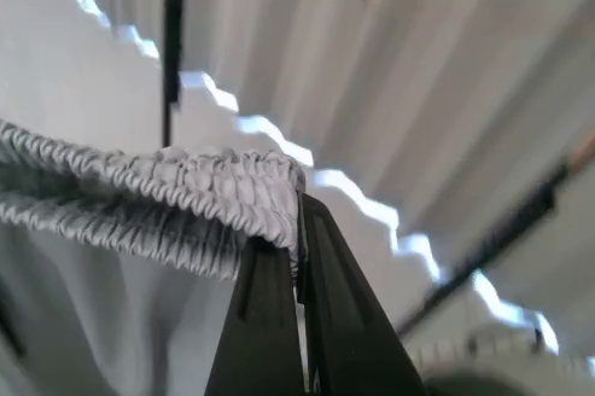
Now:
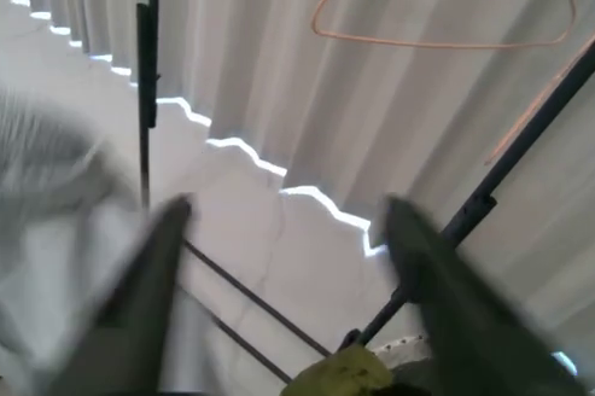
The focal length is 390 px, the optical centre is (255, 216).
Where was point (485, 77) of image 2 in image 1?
[543, 60]
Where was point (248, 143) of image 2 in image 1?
[274, 122]
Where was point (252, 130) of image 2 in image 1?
[281, 111]
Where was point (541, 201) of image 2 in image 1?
[594, 200]
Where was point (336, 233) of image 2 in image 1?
[362, 223]
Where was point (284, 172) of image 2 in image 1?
[311, 154]
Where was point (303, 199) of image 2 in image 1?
[329, 186]
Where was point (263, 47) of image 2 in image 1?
[296, 22]
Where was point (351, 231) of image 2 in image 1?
[379, 221]
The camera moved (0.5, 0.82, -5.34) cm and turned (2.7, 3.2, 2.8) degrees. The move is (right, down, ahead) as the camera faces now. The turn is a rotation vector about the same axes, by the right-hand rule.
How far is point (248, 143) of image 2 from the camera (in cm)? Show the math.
In image 1: (274, 122)
Lens distortion: small
With the camera's turn undone = (274, 122) rotated by (-2.7, -3.2, -2.8) degrees = (248, 141)
Shift in y = 141 - 143 = -2 px, too small to triangulate
Depth by eye: about 170.2 cm
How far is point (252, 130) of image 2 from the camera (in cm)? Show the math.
In image 1: (281, 111)
Lens distortion: small
With the camera's turn undone = (281, 111) rotated by (-2.7, -3.2, -2.8) degrees = (254, 130)
Shift in x = 254 - 252 = 2 px, too small to triangulate
Depth by eye: about 165.3 cm
